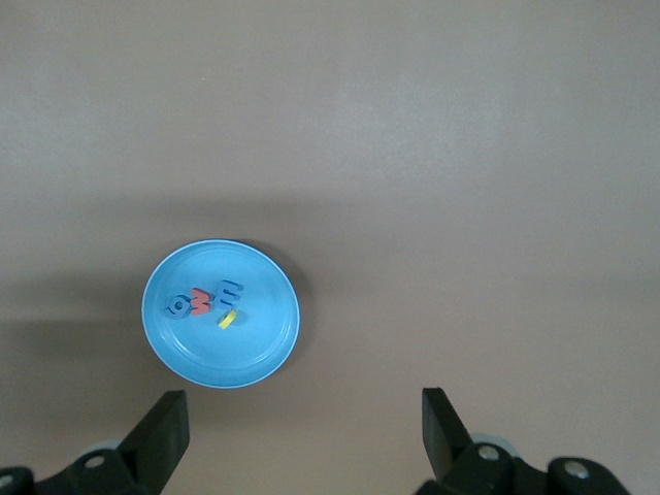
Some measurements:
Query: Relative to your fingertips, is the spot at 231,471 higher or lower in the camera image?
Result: Lower
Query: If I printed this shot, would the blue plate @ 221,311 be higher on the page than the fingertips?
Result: Yes
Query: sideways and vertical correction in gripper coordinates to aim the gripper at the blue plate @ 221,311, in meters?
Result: Left: 0.130 m; down: 0.062 m
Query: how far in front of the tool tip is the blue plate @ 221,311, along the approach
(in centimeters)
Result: Approx. 34.9 cm
